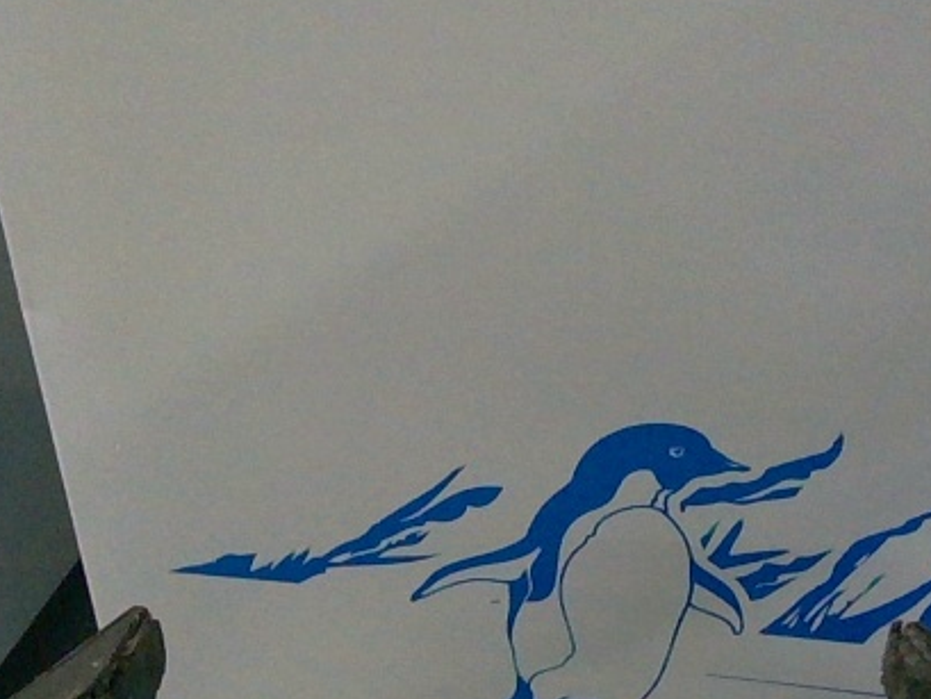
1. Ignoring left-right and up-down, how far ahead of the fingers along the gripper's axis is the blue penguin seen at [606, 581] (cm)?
14.8 cm or so.
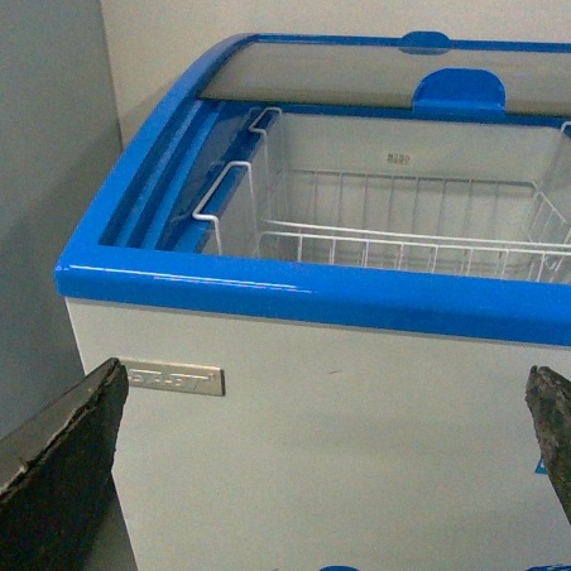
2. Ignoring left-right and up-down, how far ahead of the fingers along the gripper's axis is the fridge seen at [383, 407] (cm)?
15.1 cm or so.
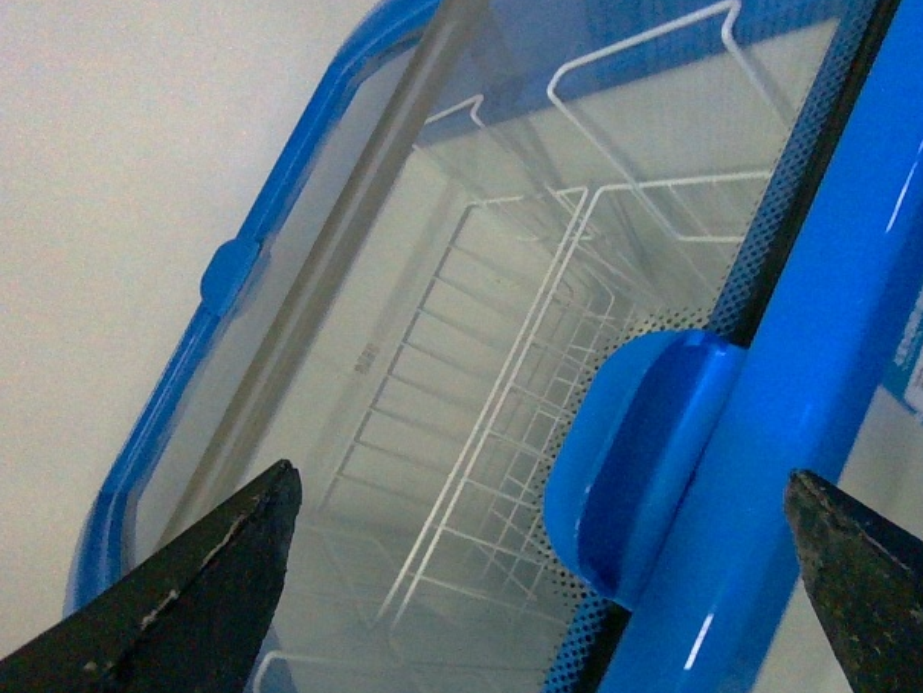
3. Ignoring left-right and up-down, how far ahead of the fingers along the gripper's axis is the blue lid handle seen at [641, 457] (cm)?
5.1 cm or so.
